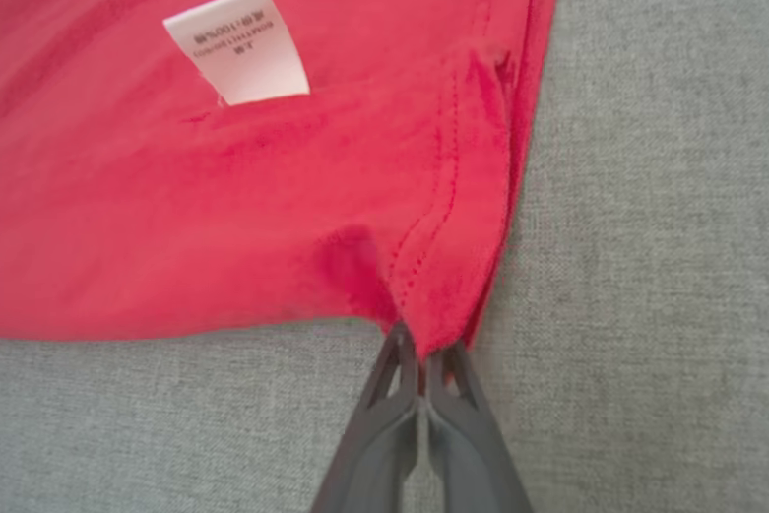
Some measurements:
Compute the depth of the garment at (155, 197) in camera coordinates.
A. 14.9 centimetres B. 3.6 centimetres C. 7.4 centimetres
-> A
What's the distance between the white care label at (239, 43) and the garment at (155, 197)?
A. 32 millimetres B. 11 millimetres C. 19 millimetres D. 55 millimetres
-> D
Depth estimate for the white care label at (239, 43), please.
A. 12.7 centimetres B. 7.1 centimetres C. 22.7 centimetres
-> A
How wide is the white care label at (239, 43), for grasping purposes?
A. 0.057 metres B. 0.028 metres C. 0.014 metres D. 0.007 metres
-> B
